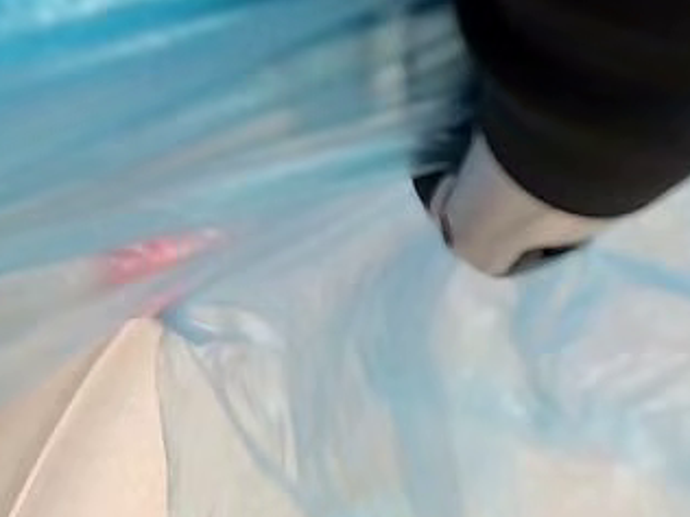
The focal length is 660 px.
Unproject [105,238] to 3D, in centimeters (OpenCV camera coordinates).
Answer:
(-2.9, -0.3, 8.3)

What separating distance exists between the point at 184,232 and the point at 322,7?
0.110 ft

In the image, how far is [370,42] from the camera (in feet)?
0.223

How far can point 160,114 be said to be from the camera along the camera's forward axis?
69mm

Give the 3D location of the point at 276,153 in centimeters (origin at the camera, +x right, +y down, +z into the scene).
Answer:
(-0.8, -1.2, 7.7)

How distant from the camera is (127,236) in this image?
0.272ft

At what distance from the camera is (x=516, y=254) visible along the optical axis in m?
0.091

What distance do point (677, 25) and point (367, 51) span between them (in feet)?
0.103

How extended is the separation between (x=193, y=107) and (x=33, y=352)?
1.77 inches

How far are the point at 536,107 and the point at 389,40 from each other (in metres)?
0.018

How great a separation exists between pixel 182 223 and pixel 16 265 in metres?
0.020

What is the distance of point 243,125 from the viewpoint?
0.073 m

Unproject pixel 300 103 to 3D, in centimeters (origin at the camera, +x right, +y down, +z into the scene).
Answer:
(-0.5, -1.7, 7.2)

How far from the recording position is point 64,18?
0.061 meters

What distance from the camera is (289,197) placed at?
81 millimetres

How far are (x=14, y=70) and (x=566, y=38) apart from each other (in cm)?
5.0

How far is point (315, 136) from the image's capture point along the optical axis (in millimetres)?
76

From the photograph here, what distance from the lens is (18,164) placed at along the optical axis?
71 millimetres

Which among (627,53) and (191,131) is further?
(191,131)
